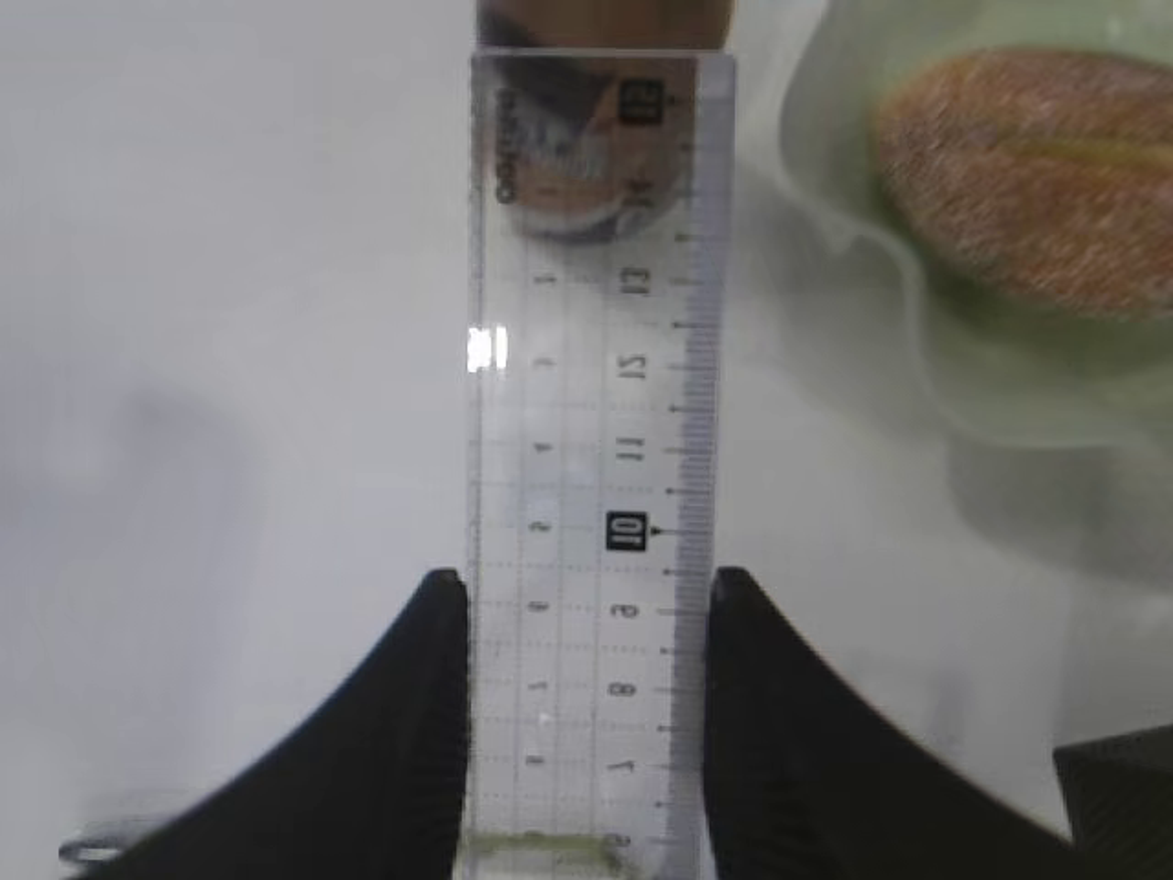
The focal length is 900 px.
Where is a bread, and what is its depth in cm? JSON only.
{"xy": [1023, 160], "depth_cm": 22.4}
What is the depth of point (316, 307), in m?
0.263
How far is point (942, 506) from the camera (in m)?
0.261
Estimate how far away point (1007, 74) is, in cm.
23.1
